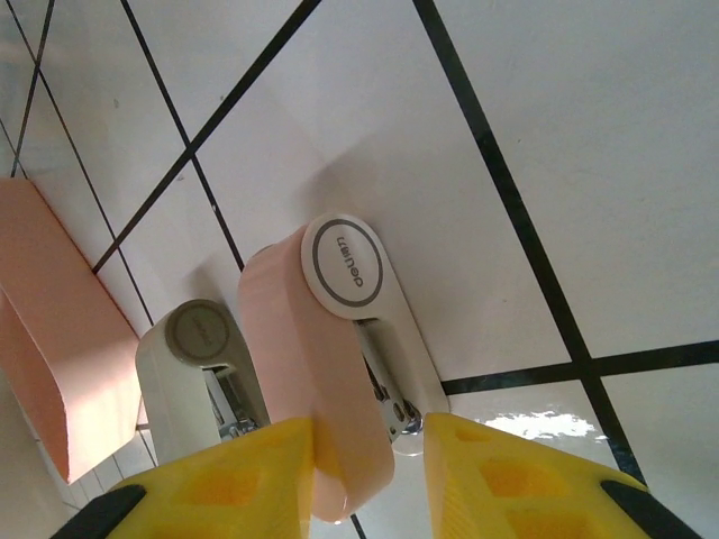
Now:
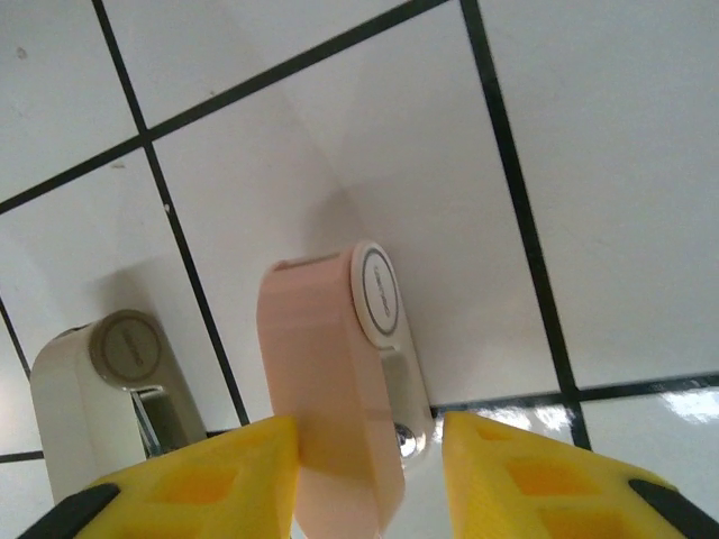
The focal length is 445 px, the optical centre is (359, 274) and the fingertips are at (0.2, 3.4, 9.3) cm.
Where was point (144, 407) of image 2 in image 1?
[219, 381]
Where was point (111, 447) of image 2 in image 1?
[190, 421]
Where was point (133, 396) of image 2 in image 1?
[205, 374]
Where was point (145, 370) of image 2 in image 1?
[214, 349]
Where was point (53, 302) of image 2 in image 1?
[167, 299]
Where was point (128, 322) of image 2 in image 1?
[196, 310]
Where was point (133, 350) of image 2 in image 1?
[202, 333]
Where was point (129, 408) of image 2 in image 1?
[202, 385]
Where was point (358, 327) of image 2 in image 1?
[314, 300]
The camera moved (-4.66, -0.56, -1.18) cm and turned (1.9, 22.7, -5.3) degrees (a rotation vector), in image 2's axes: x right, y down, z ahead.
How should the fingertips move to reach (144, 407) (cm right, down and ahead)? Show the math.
In image 1: (219, 381)
Lens distortion: small
Without the rotation = (219, 381) rotated by (-1.9, -22.7, 5.3) degrees = (-33, 400)
Shift in x = -33 - 144 = -177 px
Pixels from centre = -33 - 359 = -392 px
Depth = (focal length × move right - pixels from centre × move ahead) / shift = (445 × (-4.66) - (-392) × (-1.18)) / (-177) = (-2073.7 - 462.56) / (-177) = -2536.26 / (-177) = 14.3 cm
Right of the camera = (x - centre x) × depth / focal length = (144 - 359) × 14.3 / 445 = -6.9 cm
Down from the camera = (y - centre y) × depth / focal length = (407 - 274) × 14.3 / 445 = 4.3 cm
Offset = (right, down, depth) - fingertips = (-6.9, 4.3, 14.3) - (0.2, 3.4, 9.3) = (-7.1, 0.9, 5.0) cm
Between the fingers? no
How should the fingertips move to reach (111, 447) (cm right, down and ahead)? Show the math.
In image 1: (190, 421)
Lens distortion: small
Without the rotation = (190, 421) rotated by (-1.9, -22.7, 5.3) degrees = (-88, 453)
Shift in x = -88 - 111 = -199 px
Pixels from centre = -88 - 359 = -447 px
Depth = (focal length × move right - pixels from centre × move ahead) / shift = (445 × (-4.66) - (-447) × (-1.18)) / (-199) = (-2073.7 - 527.46) / (-199) = -2601.16 / (-199) = 13.1 cm
Right of the camera = (x - centre x) × depth / focal length = (111 - 359) × 13.1 / 445 = -7.3 cm
Down from the camera = (y - centre y) × depth / focal length = (447 - 274) × 13.1 / 445 = 5.1 cm
Offset = (right, down, depth) - fingertips = (-7.3, 5.1, 13.1) - (0.2, 3.4, 9.3) = (-7.5, 1.7, 3.8) cm
Between the fingers? no
